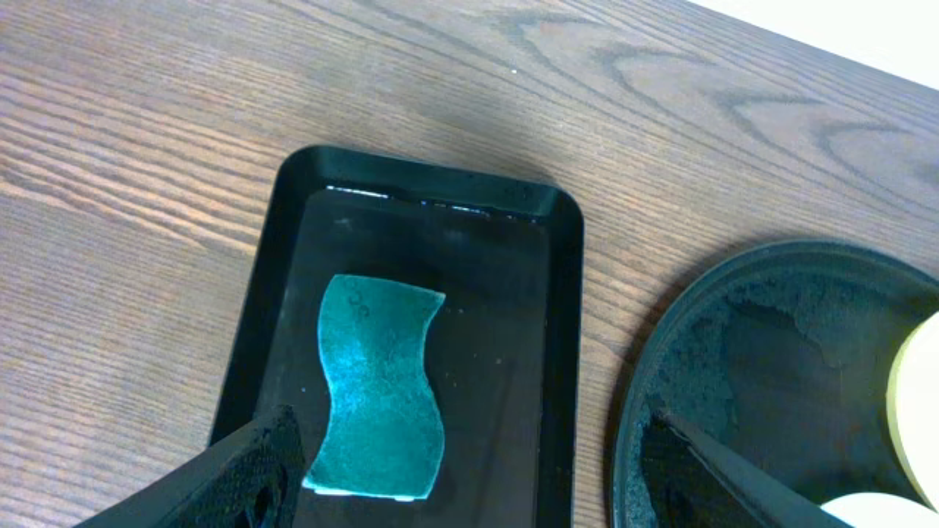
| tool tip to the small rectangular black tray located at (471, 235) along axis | 230 mm |
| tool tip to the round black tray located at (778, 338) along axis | 211 mm |
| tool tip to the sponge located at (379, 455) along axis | 109 mm |
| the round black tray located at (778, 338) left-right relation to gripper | Right |
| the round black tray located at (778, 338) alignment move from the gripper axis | 219 mm right; 124 mm down |
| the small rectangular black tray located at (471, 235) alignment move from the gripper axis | 1 mm left; 53 mm down |
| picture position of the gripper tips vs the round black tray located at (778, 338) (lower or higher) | Lower |
